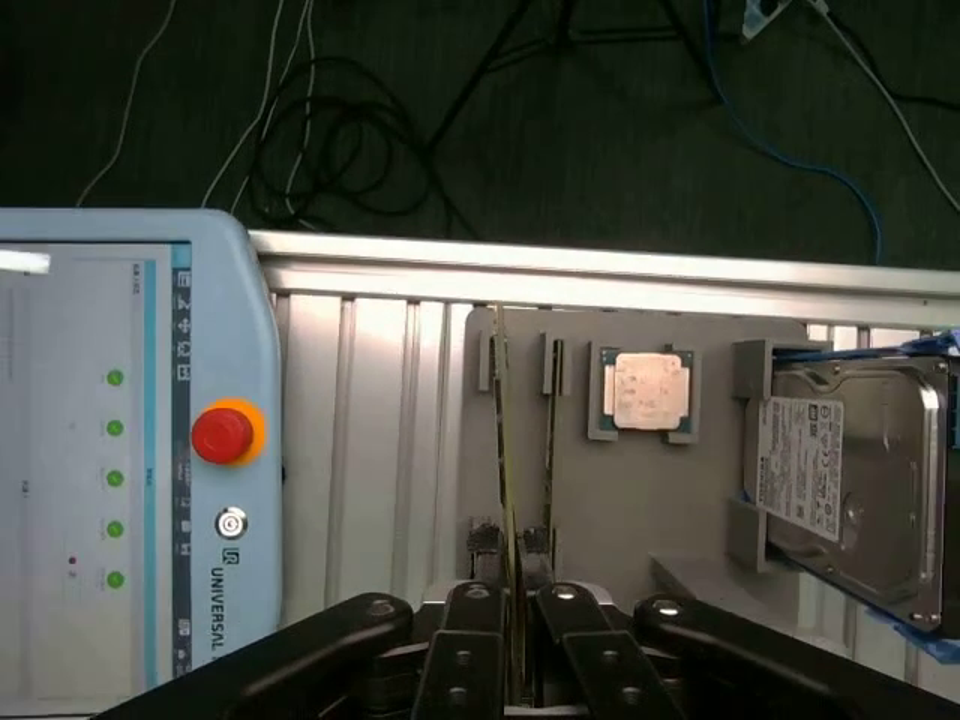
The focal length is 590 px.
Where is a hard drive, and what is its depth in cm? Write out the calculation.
Location: (858, 476)
Edges: (852, 360), (852, 594)
Size in pixels = 594 - 360 = 234 px
Actual size ≈ 10.0 cm
Distance = focal length × actual size / size in pixels = 590 × 10.0 / 234 = 25.2 cm
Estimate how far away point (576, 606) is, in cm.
10.5
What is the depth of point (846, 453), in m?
0.25
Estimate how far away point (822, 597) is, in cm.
36.1
